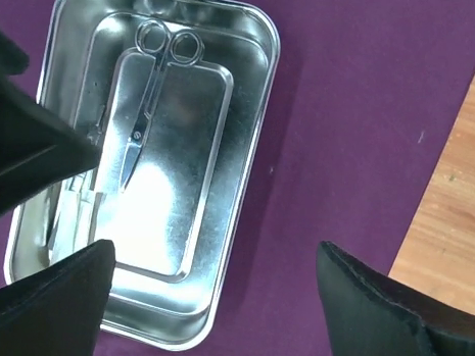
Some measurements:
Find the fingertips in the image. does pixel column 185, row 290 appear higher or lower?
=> Lower.
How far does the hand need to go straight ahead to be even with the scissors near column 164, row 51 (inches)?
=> 8.1
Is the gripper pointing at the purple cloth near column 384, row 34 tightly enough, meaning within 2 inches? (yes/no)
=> No.
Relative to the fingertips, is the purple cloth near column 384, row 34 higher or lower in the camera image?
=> Higher.
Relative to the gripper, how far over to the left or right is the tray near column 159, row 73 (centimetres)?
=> left by 4.9
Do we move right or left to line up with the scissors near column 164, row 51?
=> left
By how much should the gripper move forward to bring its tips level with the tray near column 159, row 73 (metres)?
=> 0.193
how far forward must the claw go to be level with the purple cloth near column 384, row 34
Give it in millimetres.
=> 196
